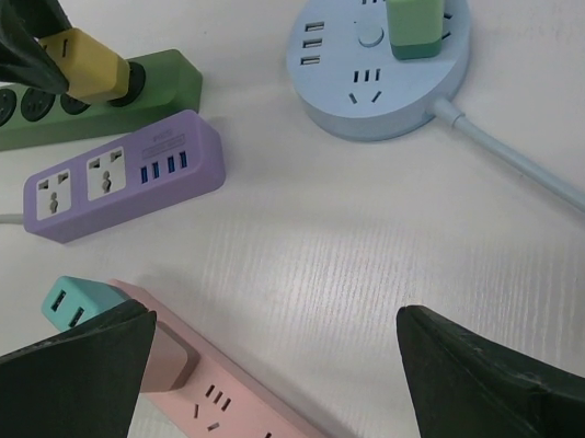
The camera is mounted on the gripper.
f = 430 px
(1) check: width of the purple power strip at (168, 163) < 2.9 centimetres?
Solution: nope
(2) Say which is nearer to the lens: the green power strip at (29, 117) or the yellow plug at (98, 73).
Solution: the yellow plug
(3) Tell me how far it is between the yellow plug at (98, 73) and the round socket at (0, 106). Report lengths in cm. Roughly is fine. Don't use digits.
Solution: fifteen centimetres
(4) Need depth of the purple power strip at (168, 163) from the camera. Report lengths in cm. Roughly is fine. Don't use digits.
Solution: twenty-nine centimetres
